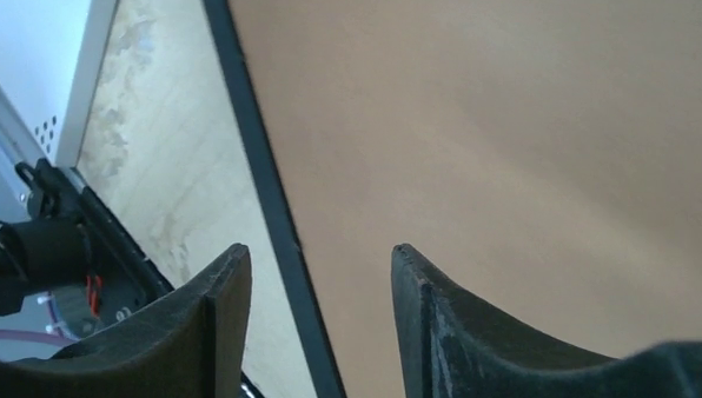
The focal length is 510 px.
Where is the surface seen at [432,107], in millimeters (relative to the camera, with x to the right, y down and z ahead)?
(41, -46, 258)

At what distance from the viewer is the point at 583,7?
0.215 m

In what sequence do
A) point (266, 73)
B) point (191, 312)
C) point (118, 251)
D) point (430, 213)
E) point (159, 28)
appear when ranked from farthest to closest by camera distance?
1. point (118, 251)
2. point (159, 28)
3. point (266, 73)
4. point (430, 213)
5. point (191, 312)

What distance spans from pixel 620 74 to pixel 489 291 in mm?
112

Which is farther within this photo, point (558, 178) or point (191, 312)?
point (558, 178)

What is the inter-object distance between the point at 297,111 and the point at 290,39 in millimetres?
42

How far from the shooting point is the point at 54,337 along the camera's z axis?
1.604 feet

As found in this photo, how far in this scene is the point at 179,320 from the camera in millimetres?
86

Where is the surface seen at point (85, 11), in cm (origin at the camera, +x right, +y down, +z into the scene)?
(-21.6, -15.3, 40.4)

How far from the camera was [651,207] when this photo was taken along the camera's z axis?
0.690 ft

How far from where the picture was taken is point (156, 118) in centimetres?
38.6

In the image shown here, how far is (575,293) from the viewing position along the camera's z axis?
0.230 m

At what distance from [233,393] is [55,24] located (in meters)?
0.436

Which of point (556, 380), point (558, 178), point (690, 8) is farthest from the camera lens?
point (558, 178)

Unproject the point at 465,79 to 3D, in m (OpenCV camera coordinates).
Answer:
(0.054, -0.057, 0.247)

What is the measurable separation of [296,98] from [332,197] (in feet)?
0.208

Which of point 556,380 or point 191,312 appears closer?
point 556,380

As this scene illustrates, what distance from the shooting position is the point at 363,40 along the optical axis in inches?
10.84

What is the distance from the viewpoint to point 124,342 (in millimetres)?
75

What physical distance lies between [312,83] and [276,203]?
7.6 cm

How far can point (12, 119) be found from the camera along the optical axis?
0.511 meters

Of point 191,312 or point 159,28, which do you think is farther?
point 159,28

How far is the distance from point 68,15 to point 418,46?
12.86 inches
